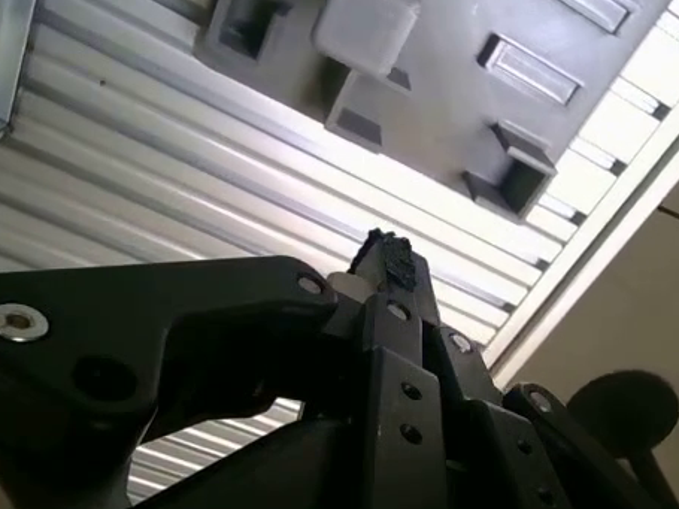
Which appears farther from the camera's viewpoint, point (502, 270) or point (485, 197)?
point (502, 270)

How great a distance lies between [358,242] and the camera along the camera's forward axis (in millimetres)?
394

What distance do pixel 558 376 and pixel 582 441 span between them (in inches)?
59.02

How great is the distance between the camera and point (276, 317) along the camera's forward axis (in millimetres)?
99

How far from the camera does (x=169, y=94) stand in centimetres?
35.0

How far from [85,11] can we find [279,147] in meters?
0.124

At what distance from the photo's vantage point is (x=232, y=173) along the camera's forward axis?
373 millimetres

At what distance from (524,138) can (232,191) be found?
18.1 centimetres

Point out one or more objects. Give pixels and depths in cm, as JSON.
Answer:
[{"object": "grey plastic tray", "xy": [464, 24], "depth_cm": 32.0}]

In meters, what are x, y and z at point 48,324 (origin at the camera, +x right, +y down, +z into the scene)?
(-0.036, 0.009, 0.074)

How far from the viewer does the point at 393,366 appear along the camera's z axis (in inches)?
3.70

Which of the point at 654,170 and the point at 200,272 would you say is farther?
the point at 654,170

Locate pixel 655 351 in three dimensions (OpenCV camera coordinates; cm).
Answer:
(80.8, 24.7, 144.6)

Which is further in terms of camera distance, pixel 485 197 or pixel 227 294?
pixel 485 197

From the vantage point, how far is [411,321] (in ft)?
0.383

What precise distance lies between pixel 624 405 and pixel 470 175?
1.407m

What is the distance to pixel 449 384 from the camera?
10.7 cm

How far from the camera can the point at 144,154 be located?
1.208 feet
